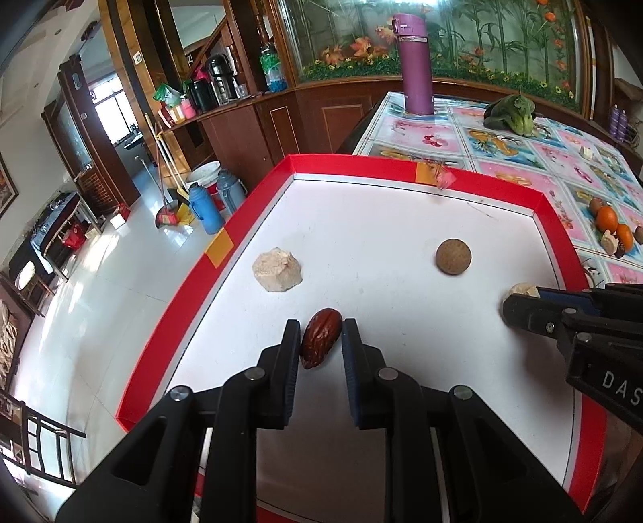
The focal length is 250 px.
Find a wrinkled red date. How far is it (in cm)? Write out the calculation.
Location: (322, 342)
Edge pixels: (302, 364), (336, 309)
Apparent span = √((336 − 302)² + (364 − 309)²) = 65 px
Real span ≈ 3.2 cm
Depth = focal length × real span / apparent span = 250 × 3.2 / 65 = 12.3 cm
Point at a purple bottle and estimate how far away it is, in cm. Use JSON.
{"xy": [416, 64], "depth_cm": 32.8}
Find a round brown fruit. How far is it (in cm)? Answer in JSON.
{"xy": [453, 258], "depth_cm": 13.4}
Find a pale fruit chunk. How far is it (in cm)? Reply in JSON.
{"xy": [523, 290], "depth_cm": 10.9}
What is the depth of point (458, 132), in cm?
32.2
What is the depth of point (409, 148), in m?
0.291
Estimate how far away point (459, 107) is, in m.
0.421
